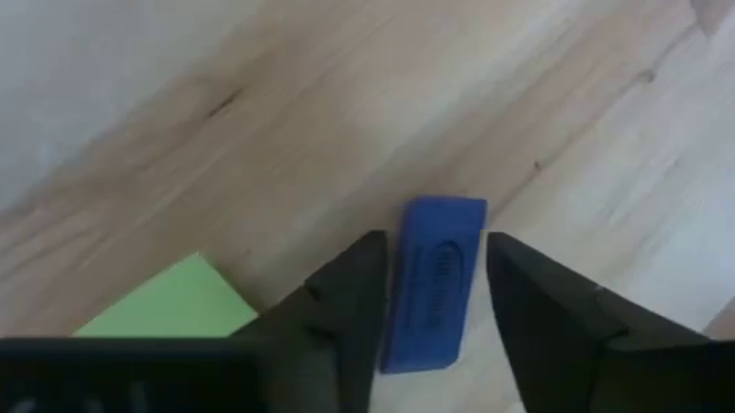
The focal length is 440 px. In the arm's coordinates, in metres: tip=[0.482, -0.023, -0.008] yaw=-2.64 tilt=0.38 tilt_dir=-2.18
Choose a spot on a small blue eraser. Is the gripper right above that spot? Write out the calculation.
Small blue eraser: at (433, 263)
Where the gripper would land: (438, 248)
Error right in the image: about -0.005 m
Error up in the image: about -0.001 m
Image right, in the arm's axes = (cos(yaw), sin(yaw)) = (cos(-2.64), sin(-2.64)) = (-0.877, -0.481)
Image up, in the arm's axes = (-sin(yaw), cos(yaw)) = (0.481, -0.877)
Move = error right * image right + error up * image up = -0.005 * (-0.877, -0.481) + (-0.001) * (0.481, -0.877) = (0.004, 0.003) m
Target = tip + move = (0.482, -0.023) + (0.004, 0.003) = (0.486, -0.020) m
Length of the move = sqrt(0.004^2 + 0.003^2) = 0.005 m
Lined up (within 0.02 m)? 0.005 < 0.02, so yes
